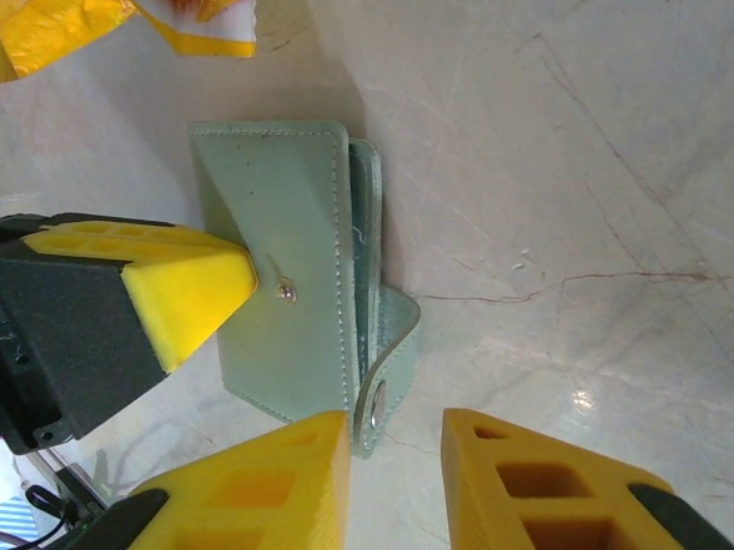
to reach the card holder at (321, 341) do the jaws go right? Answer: No
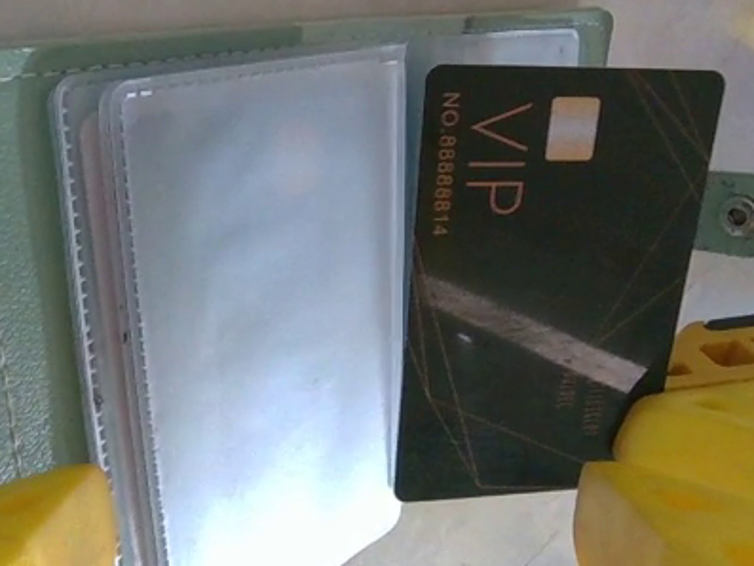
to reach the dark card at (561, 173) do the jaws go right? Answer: Yes
